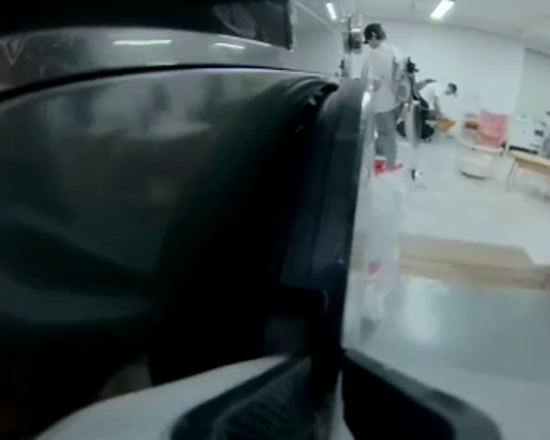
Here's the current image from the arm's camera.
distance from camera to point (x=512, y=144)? 3.12 m
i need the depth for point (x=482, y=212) 1.75 m
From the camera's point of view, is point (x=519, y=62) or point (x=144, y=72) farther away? point (x=519, y=62)
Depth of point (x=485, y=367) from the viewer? 0.55 m
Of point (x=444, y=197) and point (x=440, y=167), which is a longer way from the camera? point (x=440, y=167)
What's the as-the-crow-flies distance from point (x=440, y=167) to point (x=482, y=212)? 1.27 m
